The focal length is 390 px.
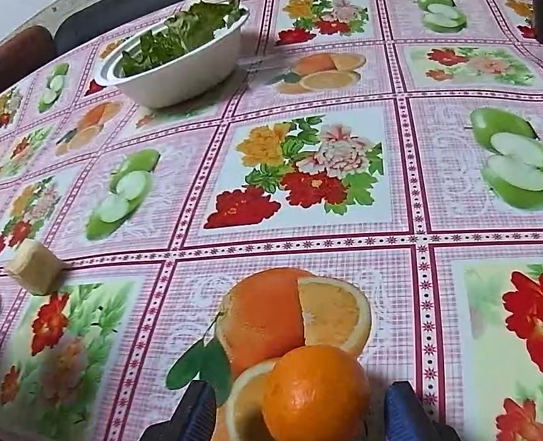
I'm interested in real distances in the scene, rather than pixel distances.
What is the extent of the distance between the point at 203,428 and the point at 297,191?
0.442 ft

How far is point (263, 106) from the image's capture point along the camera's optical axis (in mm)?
279

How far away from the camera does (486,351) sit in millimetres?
116

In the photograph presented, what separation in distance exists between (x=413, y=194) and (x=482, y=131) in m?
0.070

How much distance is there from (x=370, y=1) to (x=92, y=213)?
0.346 meters

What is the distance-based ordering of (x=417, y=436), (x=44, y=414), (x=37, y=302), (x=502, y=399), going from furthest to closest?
(x=37, y=302) → (x=44, y=414) → (x=502, y=399) → (x=417, y=436)

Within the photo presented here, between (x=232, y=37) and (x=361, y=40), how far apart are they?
12.4 cm

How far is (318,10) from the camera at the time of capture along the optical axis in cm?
37.9

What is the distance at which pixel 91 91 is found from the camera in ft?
1.425

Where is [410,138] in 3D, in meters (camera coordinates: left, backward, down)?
(-0.078, -0.210, -0.049)

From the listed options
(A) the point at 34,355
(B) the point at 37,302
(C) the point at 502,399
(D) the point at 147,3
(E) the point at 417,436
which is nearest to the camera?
(E) the point at 417,436

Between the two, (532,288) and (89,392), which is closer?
(532,288)

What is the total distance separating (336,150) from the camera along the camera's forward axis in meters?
0.220

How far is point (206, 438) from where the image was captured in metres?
0.099

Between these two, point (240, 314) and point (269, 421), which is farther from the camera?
point (240, 314)

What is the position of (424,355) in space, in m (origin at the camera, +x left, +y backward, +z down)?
(-0.054, -0.123, 0.046)

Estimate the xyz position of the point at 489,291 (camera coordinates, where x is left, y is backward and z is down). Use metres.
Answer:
(-0.085, -0.132, 0.025)

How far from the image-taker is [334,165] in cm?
21.1

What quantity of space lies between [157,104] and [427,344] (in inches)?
11.46

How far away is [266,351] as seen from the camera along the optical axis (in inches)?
5.66

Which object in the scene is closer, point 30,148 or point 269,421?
point 269,421

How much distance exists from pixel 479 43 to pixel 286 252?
0.913 feet

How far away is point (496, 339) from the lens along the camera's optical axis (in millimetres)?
117
